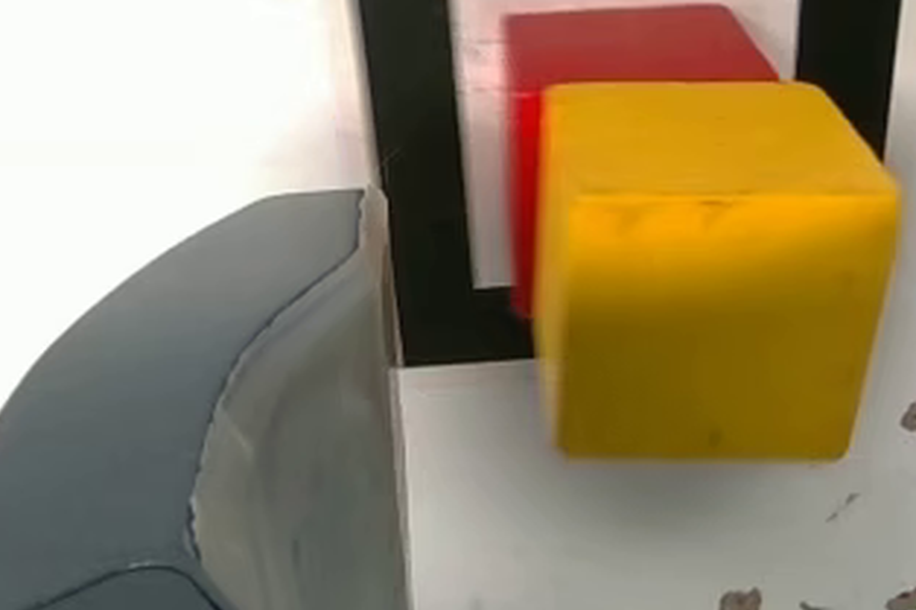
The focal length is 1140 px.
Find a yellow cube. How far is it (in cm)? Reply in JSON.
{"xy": [716, 217], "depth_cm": 13.7}
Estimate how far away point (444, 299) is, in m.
0.238
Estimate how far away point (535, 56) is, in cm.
18.7
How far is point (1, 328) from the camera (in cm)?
24.6
